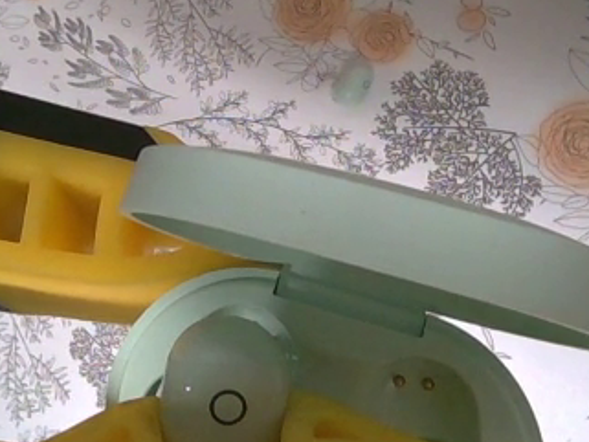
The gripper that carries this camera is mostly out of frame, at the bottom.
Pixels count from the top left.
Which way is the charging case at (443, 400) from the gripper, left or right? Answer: Right.
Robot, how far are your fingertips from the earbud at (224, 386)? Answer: 16 millimeters.
